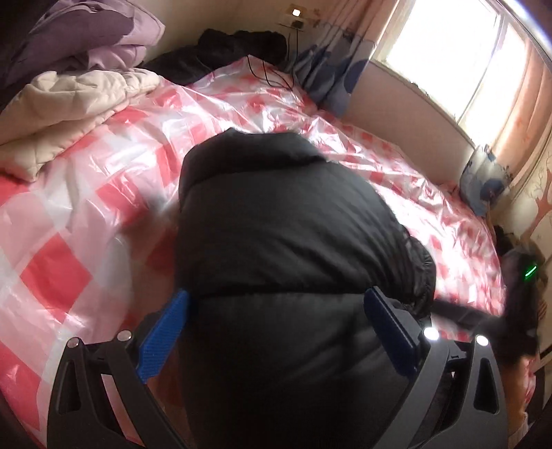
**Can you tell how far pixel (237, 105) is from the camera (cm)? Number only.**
50.4

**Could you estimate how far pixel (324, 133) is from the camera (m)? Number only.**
0.671

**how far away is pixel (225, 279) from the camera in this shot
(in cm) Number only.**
10.9

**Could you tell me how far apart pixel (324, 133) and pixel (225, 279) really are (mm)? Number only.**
698

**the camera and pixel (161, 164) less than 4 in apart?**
No

